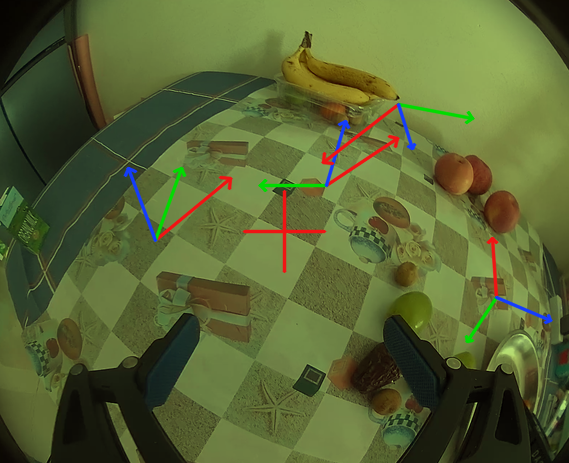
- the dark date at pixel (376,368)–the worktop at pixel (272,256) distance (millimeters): 135
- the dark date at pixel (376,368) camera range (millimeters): 135
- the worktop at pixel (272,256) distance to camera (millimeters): 206
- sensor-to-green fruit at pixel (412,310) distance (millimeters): 154
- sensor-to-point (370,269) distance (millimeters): 208
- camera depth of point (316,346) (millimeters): 165
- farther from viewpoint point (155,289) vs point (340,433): point (155,289)
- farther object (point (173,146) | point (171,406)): point (173,146)
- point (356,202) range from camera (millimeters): 249
